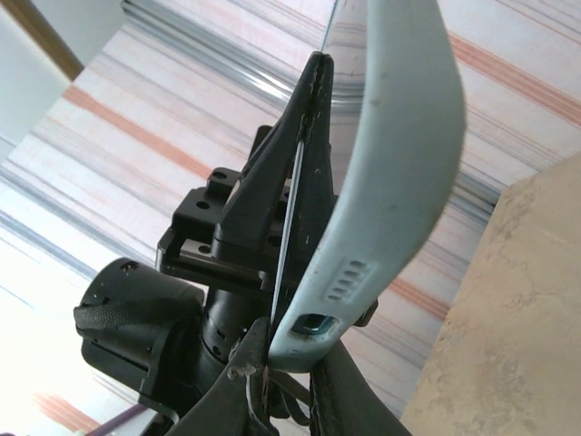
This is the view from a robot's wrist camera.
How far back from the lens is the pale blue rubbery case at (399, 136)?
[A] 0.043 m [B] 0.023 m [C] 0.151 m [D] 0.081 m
A
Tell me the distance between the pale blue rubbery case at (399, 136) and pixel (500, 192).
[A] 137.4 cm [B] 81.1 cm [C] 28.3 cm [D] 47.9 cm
B
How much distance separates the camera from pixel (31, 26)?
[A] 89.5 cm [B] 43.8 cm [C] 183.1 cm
C
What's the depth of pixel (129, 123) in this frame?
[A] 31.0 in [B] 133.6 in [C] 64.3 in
A
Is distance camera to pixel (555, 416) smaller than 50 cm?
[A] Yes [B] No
A
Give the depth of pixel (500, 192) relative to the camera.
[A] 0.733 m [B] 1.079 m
A
